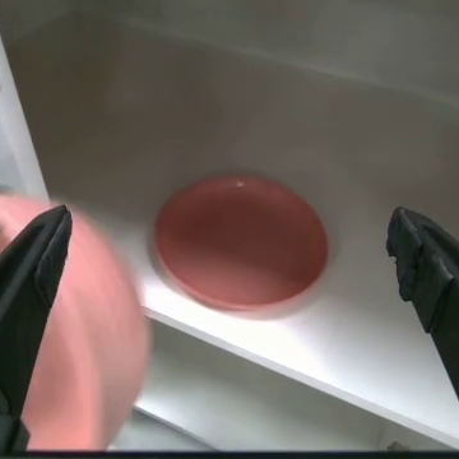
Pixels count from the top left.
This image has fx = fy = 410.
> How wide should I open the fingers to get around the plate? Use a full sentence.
Measured across, the plate comes to 157 mm.
